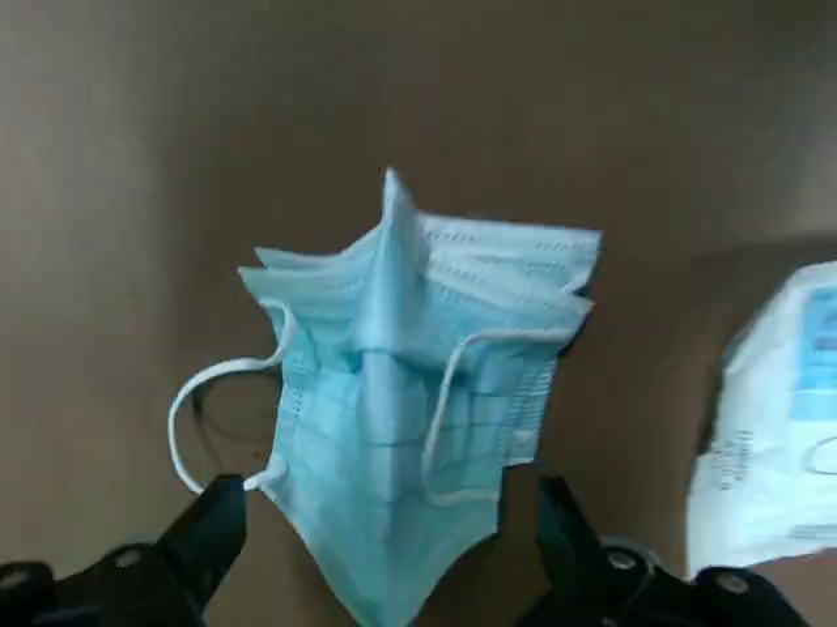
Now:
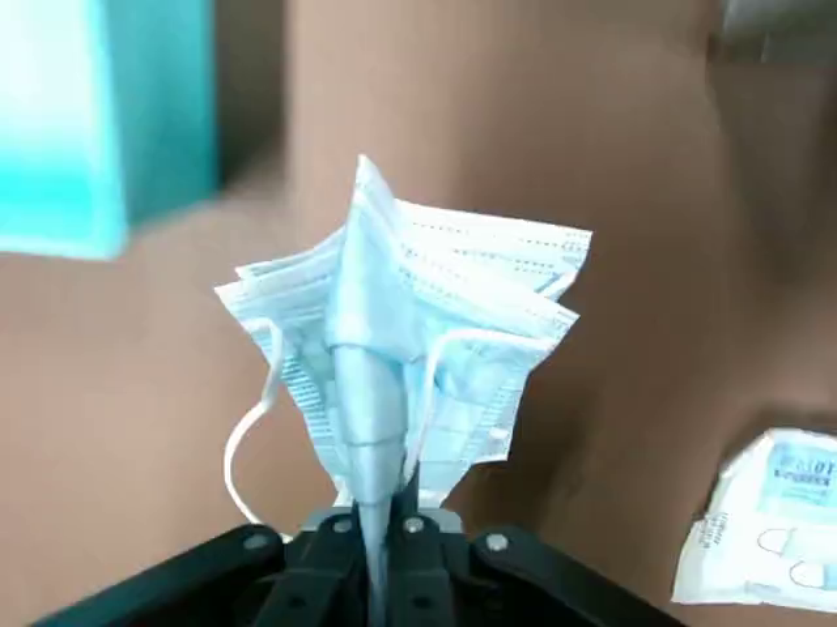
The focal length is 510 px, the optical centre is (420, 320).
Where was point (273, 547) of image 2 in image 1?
on the gripper
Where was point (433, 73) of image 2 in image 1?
out of view
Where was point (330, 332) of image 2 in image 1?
moved
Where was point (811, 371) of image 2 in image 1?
out of view
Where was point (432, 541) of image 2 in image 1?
on the gripper
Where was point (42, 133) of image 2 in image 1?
out of view
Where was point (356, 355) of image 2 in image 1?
moved
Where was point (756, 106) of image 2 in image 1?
out of view
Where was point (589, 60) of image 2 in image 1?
out of view
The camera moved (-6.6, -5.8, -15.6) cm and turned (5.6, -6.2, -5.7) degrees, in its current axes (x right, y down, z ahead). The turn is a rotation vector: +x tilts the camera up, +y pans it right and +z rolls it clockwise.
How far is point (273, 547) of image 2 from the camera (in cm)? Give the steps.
Match in image 1: it moves with the camera, so can't triangulate
Depth by eye ≈ 10.5 cm
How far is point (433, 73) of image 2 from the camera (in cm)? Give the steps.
Match in image 1: out of view, so can't triangulate
Depth by eye ≈ 25.8 cm
